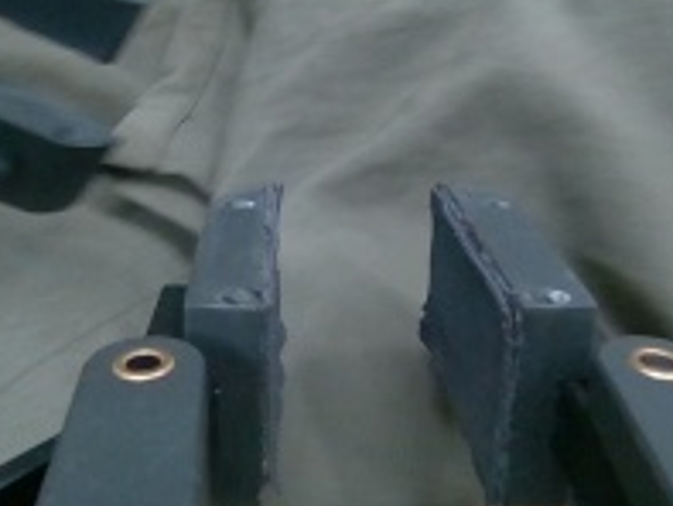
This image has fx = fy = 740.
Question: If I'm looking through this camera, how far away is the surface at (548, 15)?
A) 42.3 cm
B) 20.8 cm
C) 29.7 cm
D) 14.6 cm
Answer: D

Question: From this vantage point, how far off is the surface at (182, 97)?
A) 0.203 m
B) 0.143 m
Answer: A

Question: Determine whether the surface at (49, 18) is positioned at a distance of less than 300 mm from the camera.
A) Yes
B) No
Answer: A

